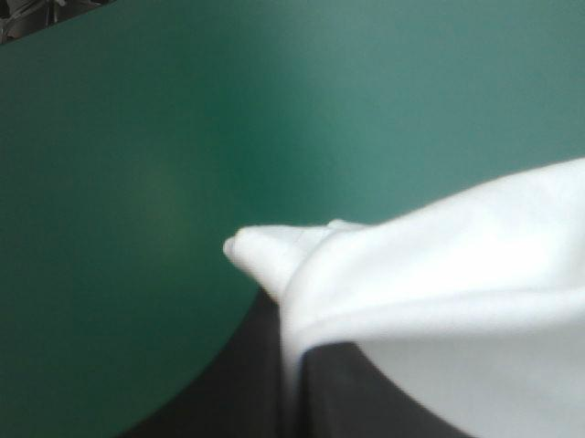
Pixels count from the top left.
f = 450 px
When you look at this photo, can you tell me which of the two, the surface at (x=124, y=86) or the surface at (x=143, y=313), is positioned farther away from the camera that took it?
the surface at (x=124, y=86)
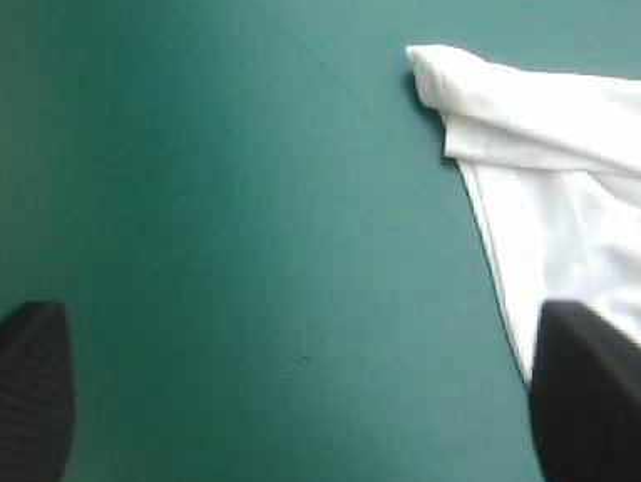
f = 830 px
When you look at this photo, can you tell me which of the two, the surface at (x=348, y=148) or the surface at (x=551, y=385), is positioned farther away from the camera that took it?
the surface at (x=348, y=148)
